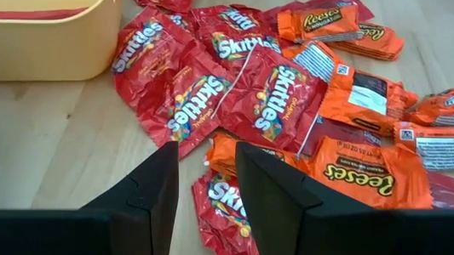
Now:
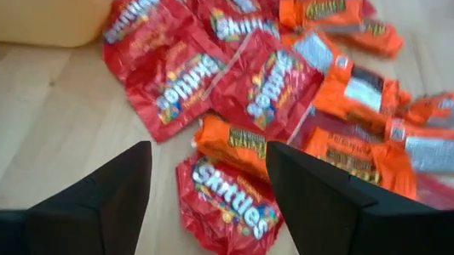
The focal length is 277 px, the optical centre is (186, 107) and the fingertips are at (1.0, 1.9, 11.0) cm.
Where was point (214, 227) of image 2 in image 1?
[233, 242]
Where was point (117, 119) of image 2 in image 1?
[133, 144]
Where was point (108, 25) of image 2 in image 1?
[116, 56]
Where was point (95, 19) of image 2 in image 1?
[105, 52]
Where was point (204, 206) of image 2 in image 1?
[222, 222]
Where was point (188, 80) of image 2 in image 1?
[196, 101]
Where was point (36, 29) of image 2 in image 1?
[51, 67]
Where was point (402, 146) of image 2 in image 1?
[413, 147]
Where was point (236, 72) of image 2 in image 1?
[241, 90]
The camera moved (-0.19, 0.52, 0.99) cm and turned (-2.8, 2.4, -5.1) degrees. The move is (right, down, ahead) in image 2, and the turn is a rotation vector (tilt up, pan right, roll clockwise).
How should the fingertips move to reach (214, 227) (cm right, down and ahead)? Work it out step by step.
In image 1: (233, 242)
Lens distortion: small
Without the rotation = (233, 242) rotated by (2.8, -2.4, 5.1) degrees = (209, 228)
Parallax in x = 209 - 214 = -5 px, too small to triangulate
Depth ≈ 16.0 cm
Right of the camera = (x - centre x) * depth / focal length = (214 - 186) * 16.0 / 277 = 1.6 cm
Down from the camera = (y - centre y) * depth / focal length = (227 - 107) * 16.0 / 277 = 6.9 cm
Offset = (right, down, depth) - fingertips = (1.6, 6.9, 16.0) - (1.0, 1.9, 11.0) = (0.6, 5.0, 5.0) cm
Between the fingers? no
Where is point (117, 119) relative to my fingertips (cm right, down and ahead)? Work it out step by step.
In image 1: (133, 144)
Lens distortion: small
Without the rotation = (133, 144) rotated by (2.8, -2.4, 5.1) degrees = (119, 125)
Parallax in y = 125 - 119 = 6 px, too small to triangulate
Depth ≈ 20.2 cm
Right of the camera = (x - centre x) * depth / focal length = (117 - 186) * 20.2 / 277 = -5.0 cm
Down from the camera = (y - centre y) * depth / focal length = (119 - 107) * 20.2 / 277 = 0.9 cm
Offset = (right, down, depth) - fingertips = (-5.0, 0.9, 20.2) - (1.0, 1.9, 11.0) = (-6.0, -1.0, 9.2) cm
Between the fingers? no
